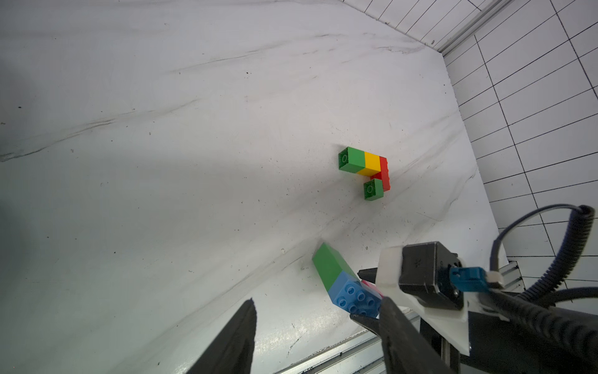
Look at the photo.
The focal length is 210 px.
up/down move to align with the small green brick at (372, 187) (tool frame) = 8.9 centimetres down.
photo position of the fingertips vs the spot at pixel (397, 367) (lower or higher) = Higher.
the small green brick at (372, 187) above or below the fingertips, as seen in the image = Above.
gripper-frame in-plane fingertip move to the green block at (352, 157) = 7.7 centimetres to the right, then 3.6 centimetres down.
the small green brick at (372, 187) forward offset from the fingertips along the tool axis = 29.0 centimetres.
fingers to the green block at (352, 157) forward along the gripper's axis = 29.6 centimetres.
